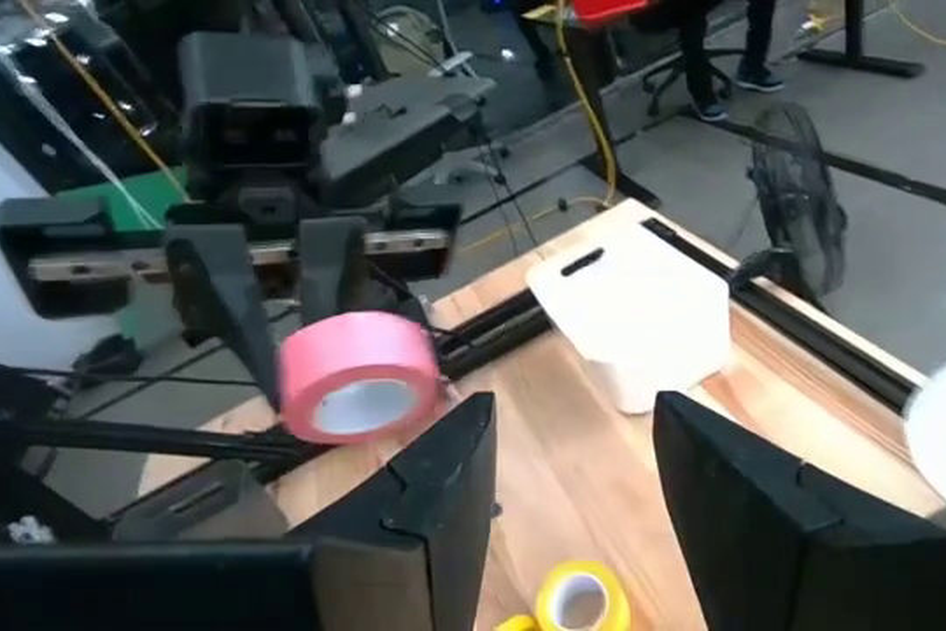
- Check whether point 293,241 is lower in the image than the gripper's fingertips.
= no
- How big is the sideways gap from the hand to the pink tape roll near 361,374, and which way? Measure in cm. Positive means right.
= -7.0
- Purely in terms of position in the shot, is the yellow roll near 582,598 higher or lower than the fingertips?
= lower
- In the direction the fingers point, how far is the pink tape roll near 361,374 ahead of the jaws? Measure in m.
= 0.084
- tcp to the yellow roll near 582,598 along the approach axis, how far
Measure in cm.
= 21.1
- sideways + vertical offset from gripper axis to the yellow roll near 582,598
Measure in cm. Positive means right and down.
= 2.7, 27.6
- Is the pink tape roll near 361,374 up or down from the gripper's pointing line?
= down
